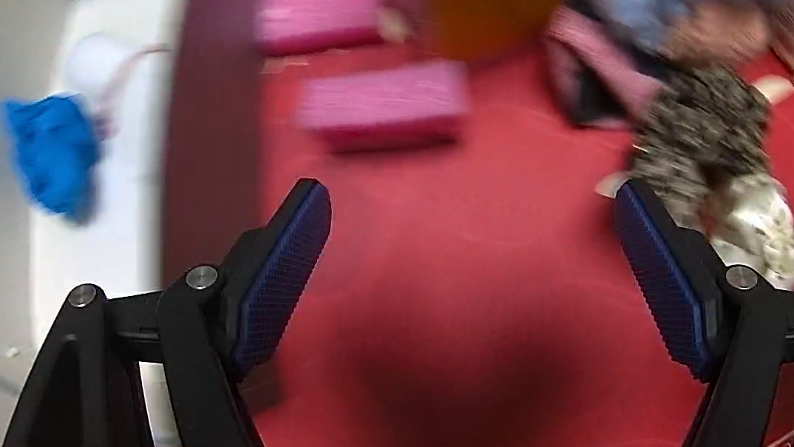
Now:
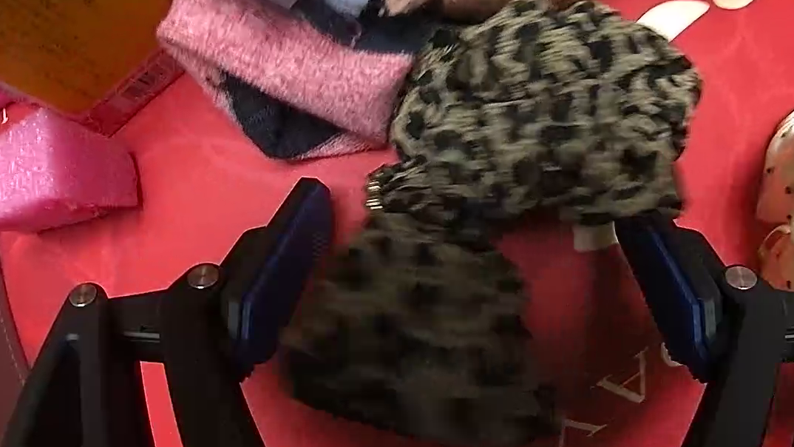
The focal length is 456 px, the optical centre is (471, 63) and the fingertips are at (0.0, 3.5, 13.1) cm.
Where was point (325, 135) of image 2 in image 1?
[611, 115]
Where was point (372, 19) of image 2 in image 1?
[657, 58]
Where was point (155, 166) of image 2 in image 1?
[476, 120]
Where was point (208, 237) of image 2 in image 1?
[517, 171]
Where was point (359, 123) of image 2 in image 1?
[638, 111]
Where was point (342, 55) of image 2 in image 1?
[643, 72]
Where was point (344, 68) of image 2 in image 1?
[636, 80]
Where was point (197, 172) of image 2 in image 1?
[510, 127]
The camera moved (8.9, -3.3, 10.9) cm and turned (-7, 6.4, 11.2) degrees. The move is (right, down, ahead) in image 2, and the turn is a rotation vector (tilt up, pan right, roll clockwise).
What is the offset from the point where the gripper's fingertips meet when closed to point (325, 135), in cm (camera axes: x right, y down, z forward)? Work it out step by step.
Match in image 1: (611, 115)
Lens distortion: small
Without the rotation = (611, 115) rotated by (7, -6.4, -11.2) degrees = (559, 36)
Parallax in x = 559 - 325 = 234 px
Pixels from centre = 559 - 471 = 88 px
Depth = (focal length * move right - pixels from centre * move ahead) / parallax = (456 * 8.9 - 88 * 10.9) / 234 = (4058.4 - 959.2) / 234 = 3099.2 / 234 = 13.2 cm
Right of the camera: about -4.4 cm
Down from the camera: about 2.2 cm
Offset = (right, down, depth) - fingertips = (-4.4, 2.2, 13.2) - (0.0, 3.5, 13.1) = (-4.4, -1.3, 0.1) cm
Between the fingers? maybe
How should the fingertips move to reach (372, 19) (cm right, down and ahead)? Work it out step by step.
Match in image 1: (657, 58)
Lens distortion: too large to triangulate
Depth: about 11.5 cm
Right of the camera = (x - centre x) * depth / focal length = (372 - 471) * 11.5 / 456 = -2.5 cm
Down from the camera = (y - centre y) * depth / focal length = (19 - 63) * 11.5 / 456 = -1.1 cm
Offset = (right, down, depth) - fingertips = (-2.5, -1.1, 11.5) - (0.0, 3.5, 13.1) = (-2.5, -4.6, -1.6) cm
Between the fingers? no
